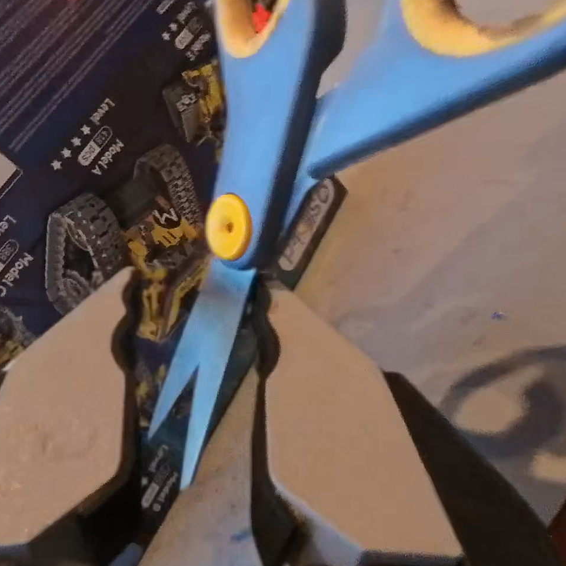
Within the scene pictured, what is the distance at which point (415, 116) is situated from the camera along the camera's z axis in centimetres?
8.3

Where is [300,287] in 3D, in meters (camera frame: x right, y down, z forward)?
(0.008, 0.004, 0.299)

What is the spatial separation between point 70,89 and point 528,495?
0.772ft

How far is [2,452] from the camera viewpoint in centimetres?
6.7

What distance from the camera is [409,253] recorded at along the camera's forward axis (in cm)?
25.8

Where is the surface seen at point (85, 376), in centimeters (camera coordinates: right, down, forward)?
(-3.8, 1.8, 8.5)

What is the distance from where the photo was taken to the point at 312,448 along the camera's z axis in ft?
0.254

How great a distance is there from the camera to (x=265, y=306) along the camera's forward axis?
11.7cm

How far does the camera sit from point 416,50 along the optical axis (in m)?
0.084

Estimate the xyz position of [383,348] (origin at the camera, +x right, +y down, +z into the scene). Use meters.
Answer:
(0.043, 0.031, 0.224)

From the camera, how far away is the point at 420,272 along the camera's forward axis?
0.244m

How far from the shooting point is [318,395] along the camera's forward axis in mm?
89

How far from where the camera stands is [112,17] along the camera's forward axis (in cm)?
22.9
